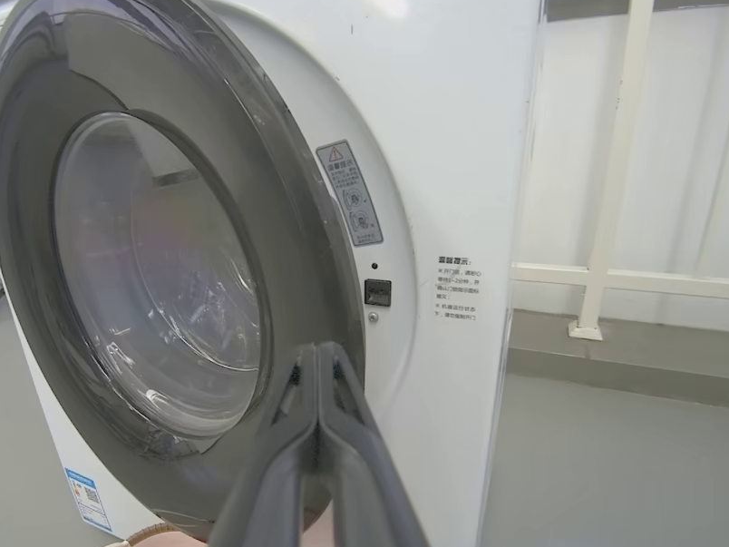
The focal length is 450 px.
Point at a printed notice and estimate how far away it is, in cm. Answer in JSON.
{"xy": [459, 277], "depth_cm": 30.9}
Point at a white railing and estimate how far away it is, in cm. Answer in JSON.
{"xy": [596, 277], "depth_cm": 97.5}
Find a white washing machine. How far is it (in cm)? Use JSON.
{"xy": [245, 150], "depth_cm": 24.8}
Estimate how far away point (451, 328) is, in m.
0.32
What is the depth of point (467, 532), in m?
0.37
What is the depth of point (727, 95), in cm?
84.8
